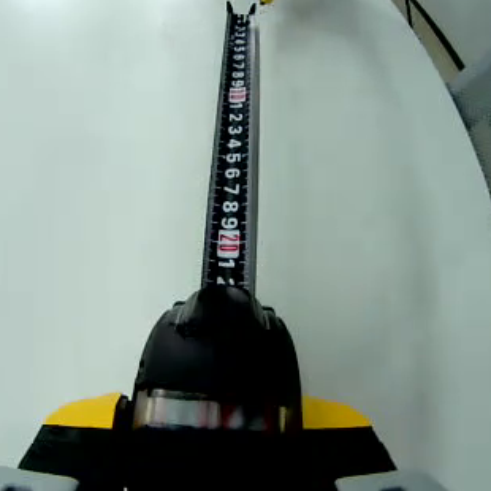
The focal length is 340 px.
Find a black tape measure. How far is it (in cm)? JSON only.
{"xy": [230, 225], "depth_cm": 16.3}
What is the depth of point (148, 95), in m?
0.20
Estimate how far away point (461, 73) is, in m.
0.21
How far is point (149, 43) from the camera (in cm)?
22.9
